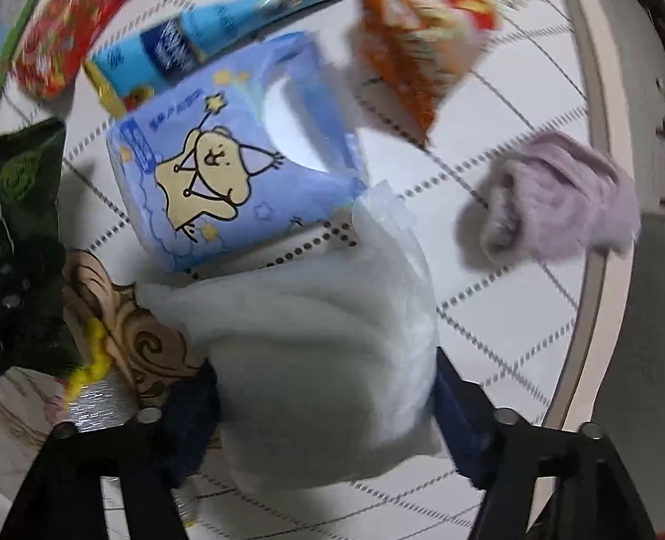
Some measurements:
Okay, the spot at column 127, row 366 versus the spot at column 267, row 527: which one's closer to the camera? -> From the camera's viewpoint, the closer of the spot at column 127, row 366 and the spot at column 267, row 527 is the spot at column 127, row 366.
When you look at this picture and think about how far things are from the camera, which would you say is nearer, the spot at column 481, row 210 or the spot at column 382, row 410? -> For the spot at column 481, row 210 versus the spot at column 382, row 410, closer to the camera is the spot at column 382, row 410.
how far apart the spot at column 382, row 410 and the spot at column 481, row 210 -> Going straight from the spot at column 382, row 410 to the spot at column 481, row 210 covers 3.5 inches.
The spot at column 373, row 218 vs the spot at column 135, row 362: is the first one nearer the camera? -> yes
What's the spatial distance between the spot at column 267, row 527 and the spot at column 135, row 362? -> The actual distance between the spot at column 267, row 527 and the spot at column 135, row 362 is close to 5.0 inches.
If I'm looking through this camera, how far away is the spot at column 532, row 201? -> The camera sees the spot at column 532, row 201 at a depth of 4.5 inches.
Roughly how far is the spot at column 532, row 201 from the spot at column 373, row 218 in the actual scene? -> The vector from the spot at column 532, row 201 to the spot at column 373, row 218 has a length of 2.8 inches.
